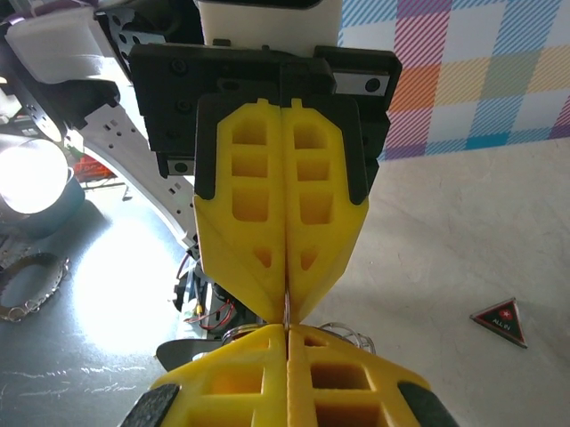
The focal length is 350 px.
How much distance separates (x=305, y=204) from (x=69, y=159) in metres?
0.915

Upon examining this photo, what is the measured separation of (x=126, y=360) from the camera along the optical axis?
1.648 ft

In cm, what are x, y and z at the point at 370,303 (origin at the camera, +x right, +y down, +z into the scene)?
(13.0, 13.0, 50.8)

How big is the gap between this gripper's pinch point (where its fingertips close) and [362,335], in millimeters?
418

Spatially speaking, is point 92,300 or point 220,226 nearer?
point 220,226

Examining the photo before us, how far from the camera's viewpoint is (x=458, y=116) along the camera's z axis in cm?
71.0

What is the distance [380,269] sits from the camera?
54.3 cm

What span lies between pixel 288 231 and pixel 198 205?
0.026 m

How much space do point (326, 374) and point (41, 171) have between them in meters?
0.676

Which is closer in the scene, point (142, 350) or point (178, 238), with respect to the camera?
point (178, 238)

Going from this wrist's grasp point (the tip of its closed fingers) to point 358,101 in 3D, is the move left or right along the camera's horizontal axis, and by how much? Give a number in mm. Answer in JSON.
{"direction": "right", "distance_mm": 31}

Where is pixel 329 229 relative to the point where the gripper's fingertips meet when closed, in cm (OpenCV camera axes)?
(1.2, -3.1, 0.5)

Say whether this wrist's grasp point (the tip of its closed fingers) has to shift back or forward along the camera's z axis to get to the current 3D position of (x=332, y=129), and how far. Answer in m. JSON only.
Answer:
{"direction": "forward", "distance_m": 0.019}

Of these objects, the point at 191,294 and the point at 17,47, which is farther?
the point at 191,294

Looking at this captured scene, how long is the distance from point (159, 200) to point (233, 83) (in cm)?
33.4

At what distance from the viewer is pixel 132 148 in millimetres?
417

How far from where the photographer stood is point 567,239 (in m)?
0.529

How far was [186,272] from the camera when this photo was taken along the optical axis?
0.596 m

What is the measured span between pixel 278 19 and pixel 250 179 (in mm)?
66

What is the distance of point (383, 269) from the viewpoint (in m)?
0.543

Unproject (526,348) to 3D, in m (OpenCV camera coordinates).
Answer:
(0.307, 0.167, 0.433)

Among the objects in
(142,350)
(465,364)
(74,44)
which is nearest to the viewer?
(74,44)

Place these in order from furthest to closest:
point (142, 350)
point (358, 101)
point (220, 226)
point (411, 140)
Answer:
point (411, 140)
point (142, 350)
point (358, 101)
point (220, 226)

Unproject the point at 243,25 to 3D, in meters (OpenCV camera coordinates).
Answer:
(-0.014, -0.069, 0.127)

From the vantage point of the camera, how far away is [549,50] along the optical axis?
61.8cm

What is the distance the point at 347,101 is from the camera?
118mm

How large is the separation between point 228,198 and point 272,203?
1.2 centimetres
